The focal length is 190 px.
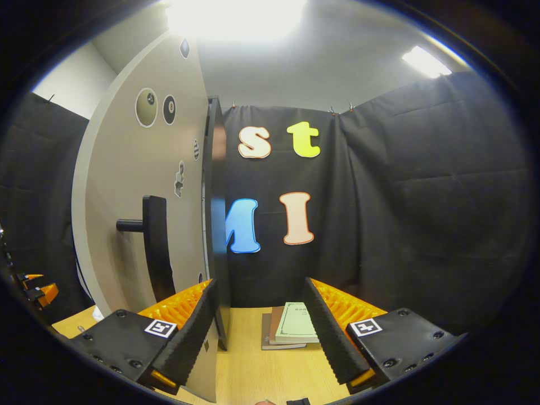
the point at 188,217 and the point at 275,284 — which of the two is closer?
the point at 188,217

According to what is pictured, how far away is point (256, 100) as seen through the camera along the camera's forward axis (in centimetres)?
109.1

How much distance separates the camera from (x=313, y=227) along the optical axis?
92.3cm

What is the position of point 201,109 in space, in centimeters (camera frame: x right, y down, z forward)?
(-16.8, -26.6, 37.0)

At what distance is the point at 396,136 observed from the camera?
659 mm

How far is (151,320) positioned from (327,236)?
94.0cm

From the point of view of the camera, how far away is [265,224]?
903mm

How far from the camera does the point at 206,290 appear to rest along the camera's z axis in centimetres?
11.8

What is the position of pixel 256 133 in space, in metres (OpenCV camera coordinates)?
(-0.074, -0.471, 1.000)

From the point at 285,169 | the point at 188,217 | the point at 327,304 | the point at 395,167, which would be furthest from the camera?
the point at 285,169

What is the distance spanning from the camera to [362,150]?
85.3cm

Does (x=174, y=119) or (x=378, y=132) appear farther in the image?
(x=378, y=132)

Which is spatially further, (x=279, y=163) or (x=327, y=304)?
(x=279, y=163)

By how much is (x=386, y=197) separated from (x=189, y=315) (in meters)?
0.86

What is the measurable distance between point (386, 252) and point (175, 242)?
0.80 metres

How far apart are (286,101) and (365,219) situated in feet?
3.39

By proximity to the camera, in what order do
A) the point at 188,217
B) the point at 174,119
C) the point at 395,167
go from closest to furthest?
the point at 174,119, the point at 188,217, the point at 395,167

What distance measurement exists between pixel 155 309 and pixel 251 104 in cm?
130.4

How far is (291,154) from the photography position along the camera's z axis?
39.12 inches

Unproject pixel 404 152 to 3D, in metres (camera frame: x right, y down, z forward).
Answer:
(0.614, -0.259, 0.624)

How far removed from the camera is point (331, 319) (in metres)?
0.08

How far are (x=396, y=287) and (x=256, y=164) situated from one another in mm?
990

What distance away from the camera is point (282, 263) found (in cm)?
87.7
